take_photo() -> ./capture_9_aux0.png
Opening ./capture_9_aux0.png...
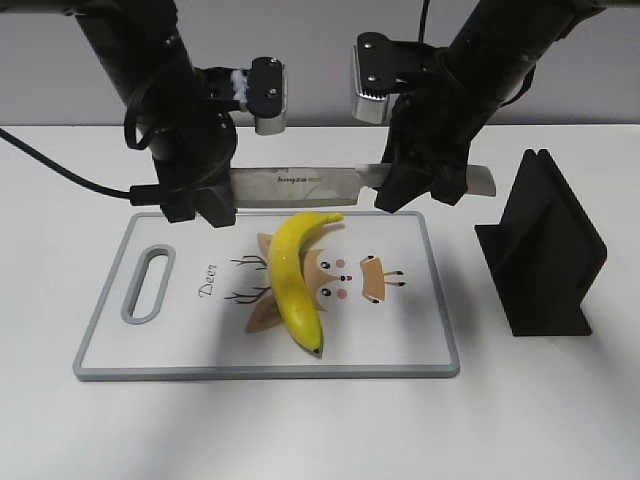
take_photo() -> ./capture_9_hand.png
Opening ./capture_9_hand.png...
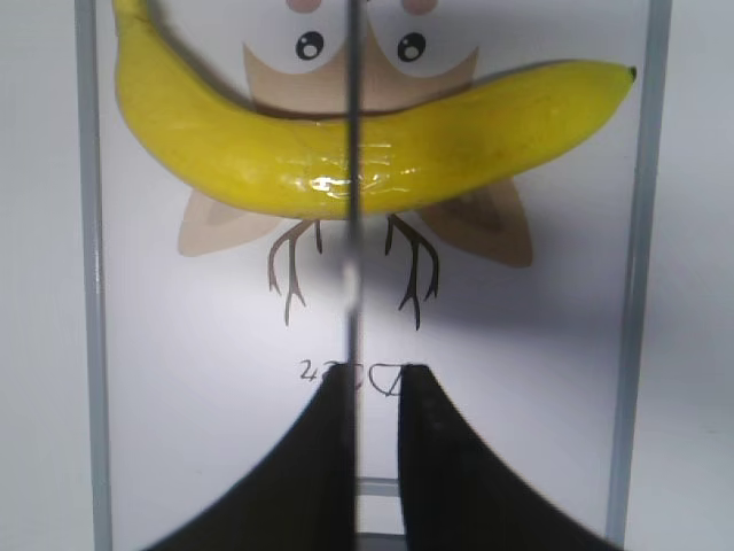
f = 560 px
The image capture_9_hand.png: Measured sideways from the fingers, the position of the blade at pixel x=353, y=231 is 0.009 metres to the left.
